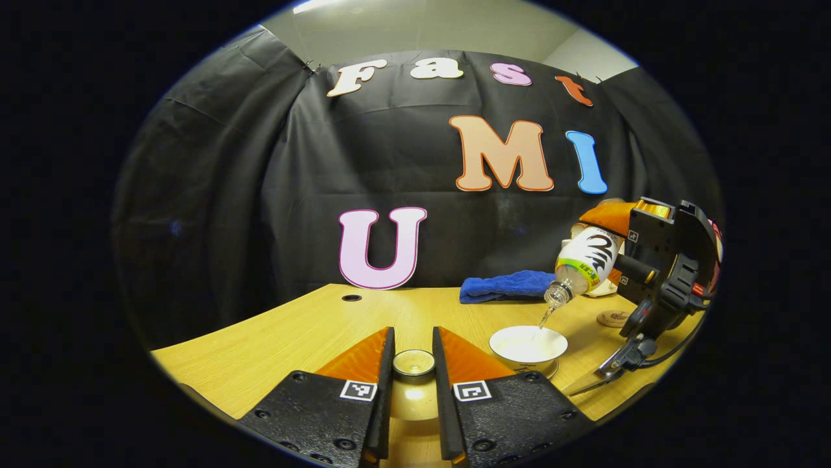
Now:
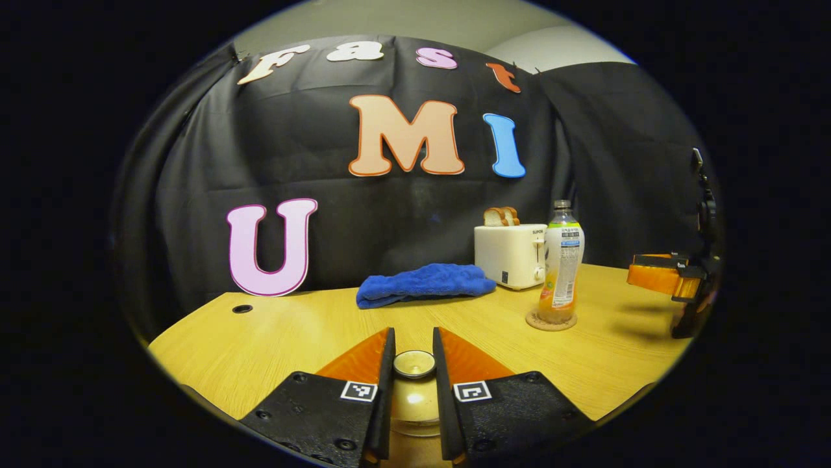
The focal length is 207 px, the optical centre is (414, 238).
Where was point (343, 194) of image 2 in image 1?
[449, 205]
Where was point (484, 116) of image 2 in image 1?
[567, 133]
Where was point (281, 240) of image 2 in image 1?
[392, 242]
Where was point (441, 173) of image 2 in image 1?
[534, 190]
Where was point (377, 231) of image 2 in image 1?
[479, 239]
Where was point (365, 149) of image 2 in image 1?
[468, 166]
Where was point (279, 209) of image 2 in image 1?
[391, 215]
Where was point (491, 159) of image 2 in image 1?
[577, 176]
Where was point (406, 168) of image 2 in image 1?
[504, 184]
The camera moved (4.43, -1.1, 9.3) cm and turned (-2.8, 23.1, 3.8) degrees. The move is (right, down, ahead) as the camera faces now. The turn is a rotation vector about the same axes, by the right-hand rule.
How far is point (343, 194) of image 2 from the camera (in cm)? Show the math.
Match in image 1: (449, 205)
Lens distortion: too large to triangulate
Estimated depth ≈ 55.5 cm
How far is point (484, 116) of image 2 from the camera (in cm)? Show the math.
Match in image 1: (567, 133)
Lens distortion: too large to triangulate
Estimated depth ≈ 64.1 cm
